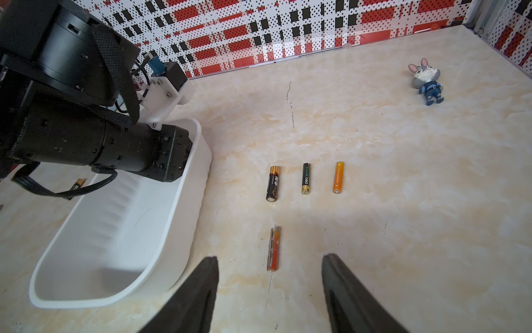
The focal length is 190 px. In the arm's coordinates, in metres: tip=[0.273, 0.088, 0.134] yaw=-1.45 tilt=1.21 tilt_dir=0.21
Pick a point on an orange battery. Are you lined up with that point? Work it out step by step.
Orange battery: at (339, 176)
Where the gripper would land if it went straight down: (299, 308)
Error right in the picture ≈ 0.069 m
Error up in the picture ≈ 0.133 m
Picture right, in the arm's axes = (cos(yaw), sin(yaw)) = (cos(-1.45), sin(-1.45)) = (0.121, -0.993)
Picture up, in the arm's axes = (-sin(yaw), cos(yaw)) = (0.993, 0.121)
Move = error right × picture right + error up × picture up = 0.069 × (0.121, -0.993) + 0.133 × (0.993, 0.121) = (0.140, -0.052) m
Goal = tip + move = (0.273, 0.088) + (0.140, -0.052) = (0.413, 0.036) m
Length of the move = √(0.140² + (-0.052)²) = 0.149 m
Lined up (within 0.02 m)? 0.149 ≥ 0.02, so no
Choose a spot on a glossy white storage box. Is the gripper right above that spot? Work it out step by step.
Glossy white storage box: at (117, 252)
Where the gripper would land if it went straight down: (299, 308)
Error right in the picture ≈ -0.259 m
Error up in the picture ≈ 0.066 m
Picture right, in the arm's axes = (cos(yaw), sin(yaw)) = (cos(-1.45), sin(-1.45)) = (0.121, -0.993)
Picture up, in the arm's axes = (-sin(yaw), cos(yaw)) = (0.993, 0.121)
Move = error right × picture right + error up × picture up = -0.259 × (0.121, -0.993) + 0.066 × (0.993, 0.121) = (0.034, 0.265) m
Goal = tip + move = (0.273, 0.088) + (0.034, 0.265) = (0.307, 0.353) m
Length of the move = √(0.034² + 0.265²) = 0.267 m
Lined up (within 0.02 m)? 0.267 ≥ 0.02, so no
